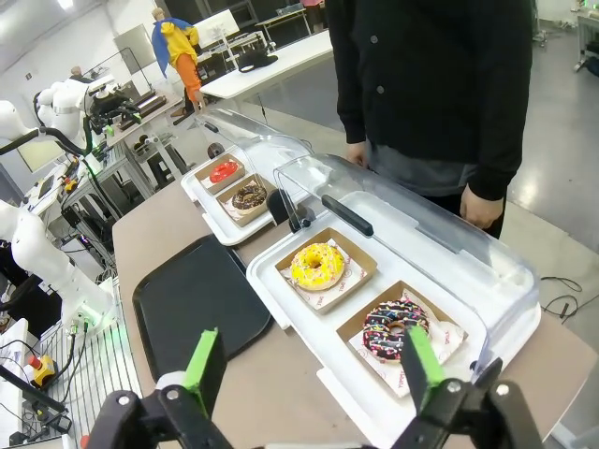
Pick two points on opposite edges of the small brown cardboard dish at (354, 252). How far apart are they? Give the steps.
Physical size ≈ 13.1 cm
Opposite edges: (297, 293), (355, 245)
Size in the image = √((355 − 297)² + (293 − 245)²) = 75 px
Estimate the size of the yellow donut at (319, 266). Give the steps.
Physical size ≈ 9.1 cm
Opposite edges: (291, 267), (343, 267)
Size in the image = 343 − 291 = 52 px
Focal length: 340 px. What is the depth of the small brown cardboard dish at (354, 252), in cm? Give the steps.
Depth = focal length × physical size ÷ size in the image = 340 × 13.1 ÷ 75 = 59.4 cm
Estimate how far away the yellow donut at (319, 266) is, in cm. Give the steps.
Depth = focal length × physical size ÷ size in the image = 340 × 9.1 ÷ 52 = 59.5 cm
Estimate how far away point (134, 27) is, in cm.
408.3
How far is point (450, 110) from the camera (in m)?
0.522
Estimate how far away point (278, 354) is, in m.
0.510
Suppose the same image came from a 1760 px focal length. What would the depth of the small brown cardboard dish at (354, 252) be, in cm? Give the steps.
Depth = focal length × physical size ÷ size in the image = 1760 × 13.1 ÷ 75 = 307.4 cm
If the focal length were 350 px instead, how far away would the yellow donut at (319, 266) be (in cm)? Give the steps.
Depth = focal length × physical size ÷ size in the image = 350 × 9.1 ÷ 52 = 61.2 cm
